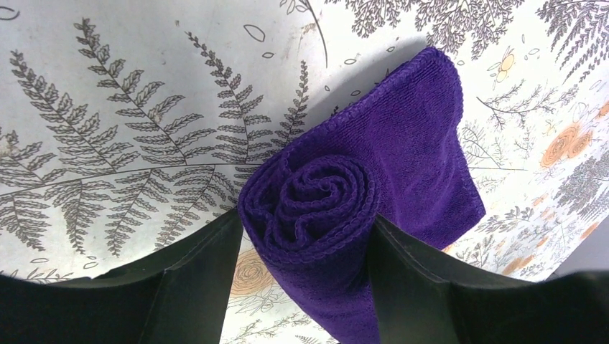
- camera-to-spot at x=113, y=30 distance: 90 millimeters
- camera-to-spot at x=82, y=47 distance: 89 millimeters
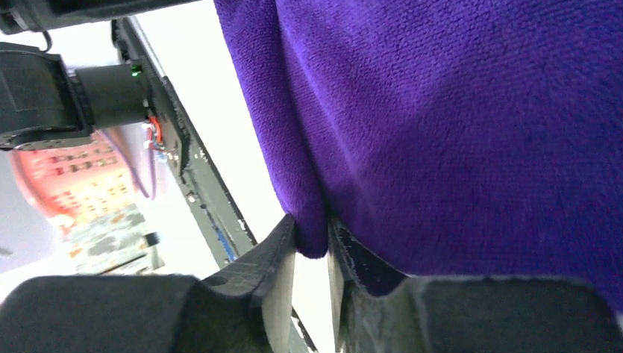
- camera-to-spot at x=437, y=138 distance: 90 millimeters
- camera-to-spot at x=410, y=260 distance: 113 millimeters
